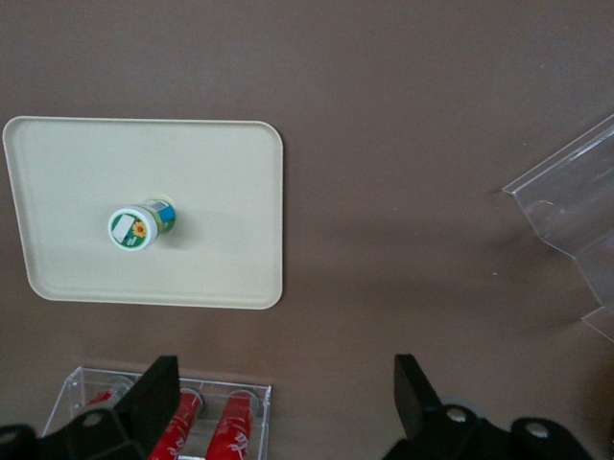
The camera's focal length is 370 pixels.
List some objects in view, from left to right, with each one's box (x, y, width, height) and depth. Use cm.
white tray: [3, 117, 280, 192]; 51.2 cm
clear plastic bin: [43, 367, 229, 93]; 60.0 cm
small white jar: [107, 200, 69, 51]; 44.6 cm
red bottle: [205, 390, 54, 70]; 48.2 cm
clear plastic bin: [504, 115, 110, 196]; 50.1 cm

